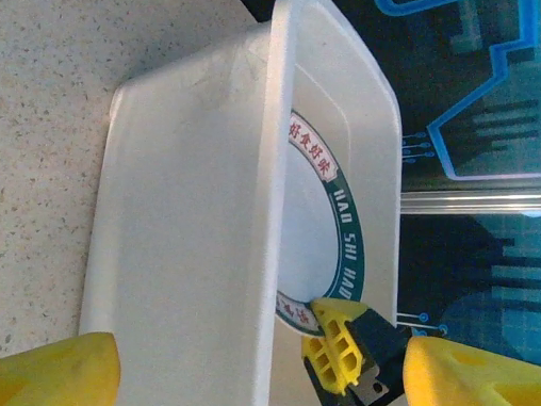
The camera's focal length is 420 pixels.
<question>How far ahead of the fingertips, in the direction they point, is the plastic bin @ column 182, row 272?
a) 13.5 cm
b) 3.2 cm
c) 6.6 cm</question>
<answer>a) 13.5 cm</answer>
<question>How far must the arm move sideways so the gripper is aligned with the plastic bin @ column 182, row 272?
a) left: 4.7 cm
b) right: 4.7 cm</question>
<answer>a) left: 4.7 cm</answer>
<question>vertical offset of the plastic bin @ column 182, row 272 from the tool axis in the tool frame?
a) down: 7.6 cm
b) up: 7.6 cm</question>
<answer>a) down: 7.6 cm</answer>
